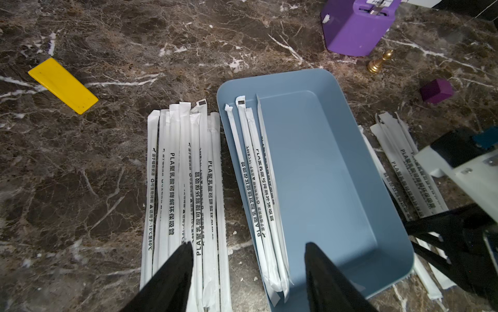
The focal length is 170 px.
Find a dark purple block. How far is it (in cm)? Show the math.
Pixel: (436, 91)
Edge pixels: (431, 81), (441, 101)
Size in pixels = sqrt((441 - 431)^2 + (101 - 81)^2) = 22 px
Real size: about 4.0 cm
Distance from the camera = focal length * real size / size in pixels = 170 * 4.0 / 22 = 30.9 cm
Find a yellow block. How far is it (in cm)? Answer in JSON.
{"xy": [49, 73], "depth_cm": 20.3}
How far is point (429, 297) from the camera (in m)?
0.235
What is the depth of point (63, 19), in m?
0.265
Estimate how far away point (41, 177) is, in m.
0.202
